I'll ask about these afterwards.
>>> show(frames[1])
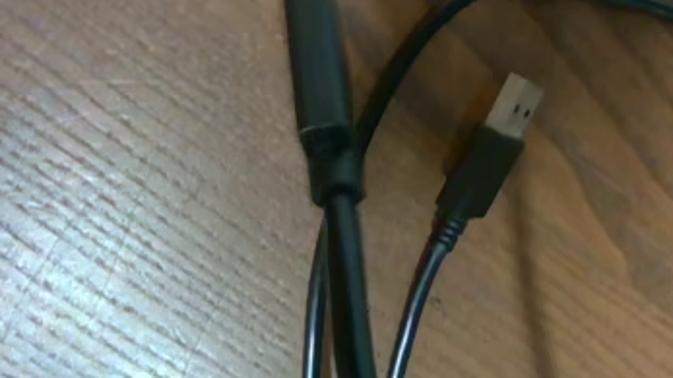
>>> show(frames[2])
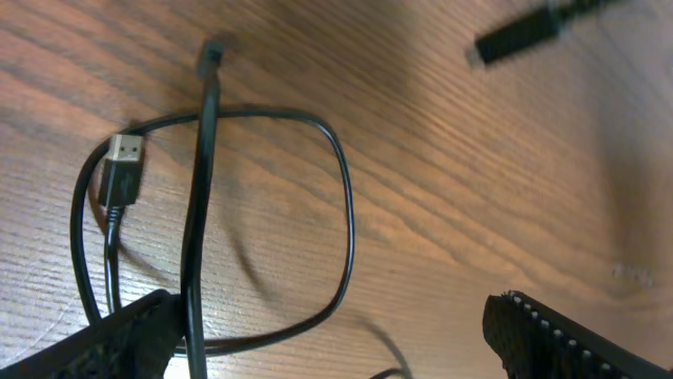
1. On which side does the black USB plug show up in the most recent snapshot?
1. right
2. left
2. left
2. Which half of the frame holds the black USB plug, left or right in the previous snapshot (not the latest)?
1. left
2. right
2. right
